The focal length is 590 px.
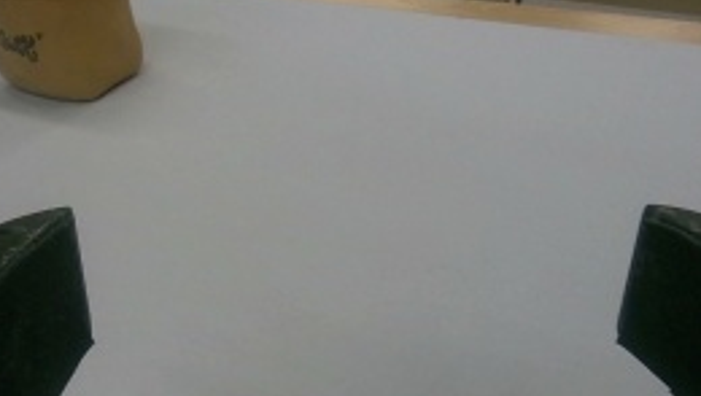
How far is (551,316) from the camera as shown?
0.641 ft

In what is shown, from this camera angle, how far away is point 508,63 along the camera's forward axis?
359mm

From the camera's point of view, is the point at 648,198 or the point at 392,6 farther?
the point at 392,6

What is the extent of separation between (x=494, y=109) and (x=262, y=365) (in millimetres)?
194

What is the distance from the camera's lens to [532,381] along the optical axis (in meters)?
0.174

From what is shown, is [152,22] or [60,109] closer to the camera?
[60,109]

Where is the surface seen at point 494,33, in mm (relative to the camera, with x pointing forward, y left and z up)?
(395, -92, 105)

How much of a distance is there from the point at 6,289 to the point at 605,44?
1.252ft

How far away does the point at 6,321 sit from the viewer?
2.62 inches

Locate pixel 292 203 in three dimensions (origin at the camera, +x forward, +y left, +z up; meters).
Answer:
(0.247, 0.025, -0.003)

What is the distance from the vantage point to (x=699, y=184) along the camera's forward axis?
0.836ft

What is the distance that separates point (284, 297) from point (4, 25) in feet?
0.739

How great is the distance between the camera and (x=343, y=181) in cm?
25.9

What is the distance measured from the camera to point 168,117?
30.9 centimetres

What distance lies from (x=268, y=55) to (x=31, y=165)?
0.525ft

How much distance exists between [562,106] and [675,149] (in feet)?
0.192

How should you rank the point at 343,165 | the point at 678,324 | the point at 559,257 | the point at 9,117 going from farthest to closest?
the point at 9,117 → the point at 343,165 → the point at 559,257 → the point at 678,324

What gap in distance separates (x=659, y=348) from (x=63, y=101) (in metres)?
0.324

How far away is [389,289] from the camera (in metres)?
0.206

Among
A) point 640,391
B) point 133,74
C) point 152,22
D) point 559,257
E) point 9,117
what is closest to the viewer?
point 640,391

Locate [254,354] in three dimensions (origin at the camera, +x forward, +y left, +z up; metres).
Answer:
(0.182, 0.031, -0.050)

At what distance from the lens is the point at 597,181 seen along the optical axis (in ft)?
0.847
